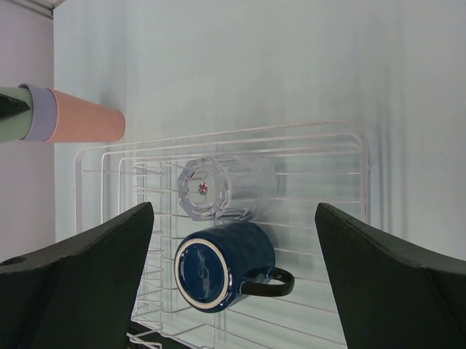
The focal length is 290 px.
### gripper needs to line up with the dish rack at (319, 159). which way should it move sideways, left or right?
Right.

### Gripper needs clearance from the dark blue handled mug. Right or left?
Right.

